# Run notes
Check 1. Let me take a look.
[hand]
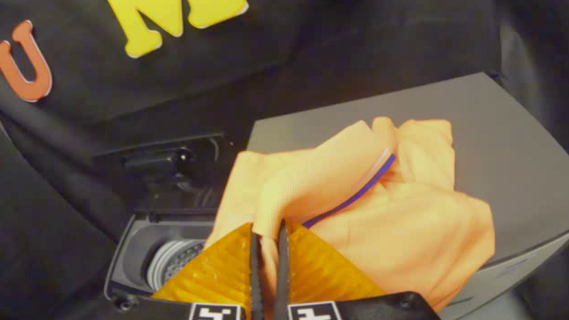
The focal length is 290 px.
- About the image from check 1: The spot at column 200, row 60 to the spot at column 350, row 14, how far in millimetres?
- I get 395 mm.
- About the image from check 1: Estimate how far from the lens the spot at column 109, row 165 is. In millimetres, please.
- That's 543 mm.
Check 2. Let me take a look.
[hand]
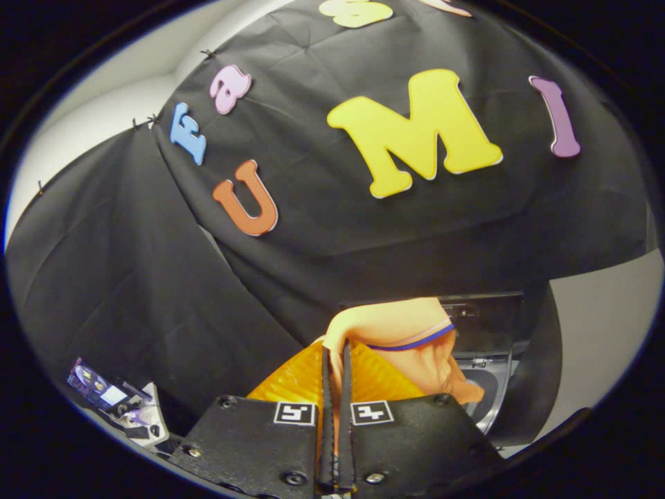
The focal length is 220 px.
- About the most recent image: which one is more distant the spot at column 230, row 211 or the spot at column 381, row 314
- The spot at column 230, row 211 is more distant.
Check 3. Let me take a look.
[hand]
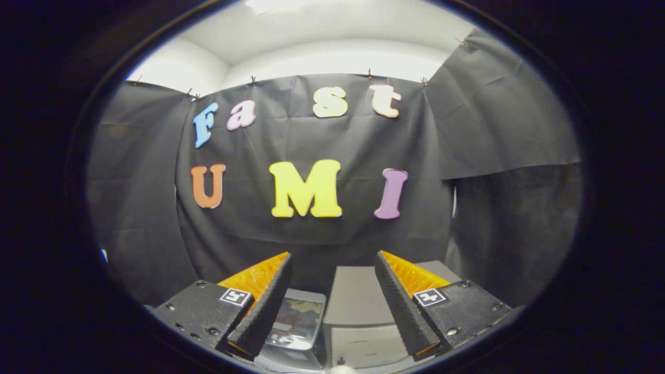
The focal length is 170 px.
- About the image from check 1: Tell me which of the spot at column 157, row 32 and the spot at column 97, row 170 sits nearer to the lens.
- The spot at column 157, row 32 is closer to the camera.
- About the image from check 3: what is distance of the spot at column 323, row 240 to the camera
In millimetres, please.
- About 812 mm from the camera.
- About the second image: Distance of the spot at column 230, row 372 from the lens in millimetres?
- I'd estimate 870 mm.
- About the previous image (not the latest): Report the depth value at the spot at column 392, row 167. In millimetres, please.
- The depth is 512 mm.
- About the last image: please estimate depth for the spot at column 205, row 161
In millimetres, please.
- Somewhere near 820 mm.
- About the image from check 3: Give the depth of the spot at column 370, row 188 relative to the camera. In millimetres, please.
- It's about 808 mm away.
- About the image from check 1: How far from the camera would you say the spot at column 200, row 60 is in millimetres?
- About 669 mm.
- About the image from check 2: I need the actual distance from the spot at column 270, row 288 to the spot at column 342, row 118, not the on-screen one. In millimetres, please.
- Close to 880 mm.
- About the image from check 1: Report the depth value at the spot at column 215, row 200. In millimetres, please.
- Looks like 590 mm.
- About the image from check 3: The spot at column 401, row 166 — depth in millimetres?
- Its depth is about 806 mm.
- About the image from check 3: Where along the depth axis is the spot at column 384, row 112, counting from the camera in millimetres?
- 804 mm.
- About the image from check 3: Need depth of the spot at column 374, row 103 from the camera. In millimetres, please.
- Around 806 mm.
